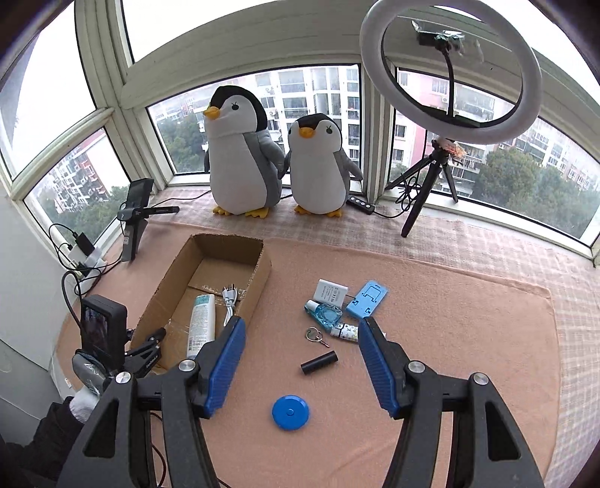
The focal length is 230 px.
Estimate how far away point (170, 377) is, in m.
0.064
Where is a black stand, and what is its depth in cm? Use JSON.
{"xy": [133, 225], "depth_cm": 45.7}
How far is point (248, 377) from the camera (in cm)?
30.4
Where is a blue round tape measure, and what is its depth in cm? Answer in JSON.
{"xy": [290, 412], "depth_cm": 25.4}
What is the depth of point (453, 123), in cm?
23.6
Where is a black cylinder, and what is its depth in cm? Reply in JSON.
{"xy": [320, 362], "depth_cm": 29.3}
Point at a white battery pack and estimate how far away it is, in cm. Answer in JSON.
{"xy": [331, 292], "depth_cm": 34.6}
